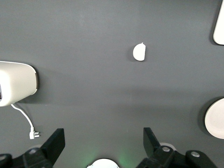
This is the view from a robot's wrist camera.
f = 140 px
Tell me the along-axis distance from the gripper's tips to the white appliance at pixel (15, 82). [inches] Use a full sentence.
Depth-wise, along the approach, the white appliance at pixel (15, 82) lies in front of the fingers by 11.3in.
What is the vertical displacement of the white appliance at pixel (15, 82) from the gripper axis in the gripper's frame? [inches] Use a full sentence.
In gripper coordinates, the vertical delta from the gripper's pointing axis to the white appliance at pixel (15, 82) is 1.9in up.
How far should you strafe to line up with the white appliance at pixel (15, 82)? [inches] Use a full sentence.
The left/right displacement of the white appliance at pixel (15, 82) relative to the tool tip is 12.4in left.
